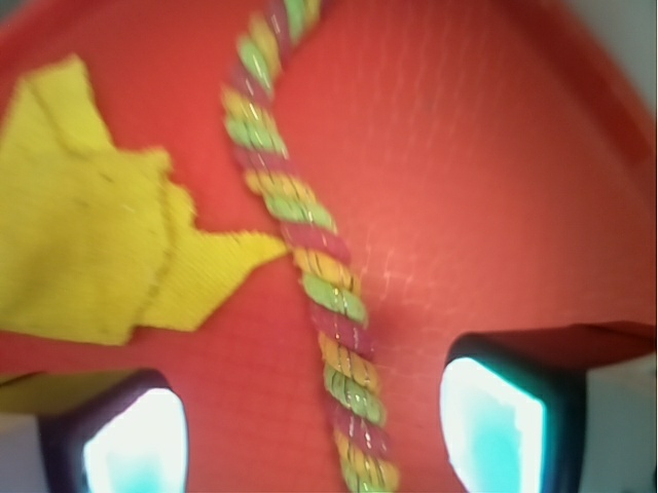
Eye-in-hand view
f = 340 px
what's the real distance the spot at pixel column 59, row 120 to the yellow cloth at column 94, row 247
[meters]
0.059

The spot at pixel column 498, row 264 to the spot at pixel column 246, row 309, how far? [meters]
0.092

I need the actual distance from the spot at pixel column 326, row 148 to the spot at pixel column 326, row 295, not the on-screen one. [meters]
0.055

